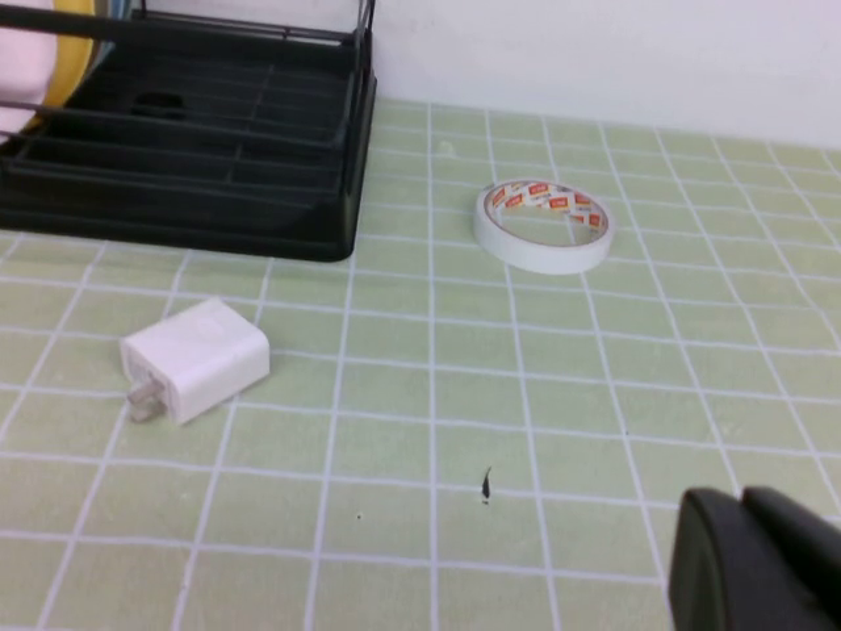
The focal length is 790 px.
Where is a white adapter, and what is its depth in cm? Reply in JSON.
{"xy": [197, 358], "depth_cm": 36.8}
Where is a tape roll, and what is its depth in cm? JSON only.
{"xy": [509, 197], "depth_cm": 55.1}
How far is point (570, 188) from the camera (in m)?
0.560
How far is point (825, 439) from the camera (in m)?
0.423
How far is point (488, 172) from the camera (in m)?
0.594
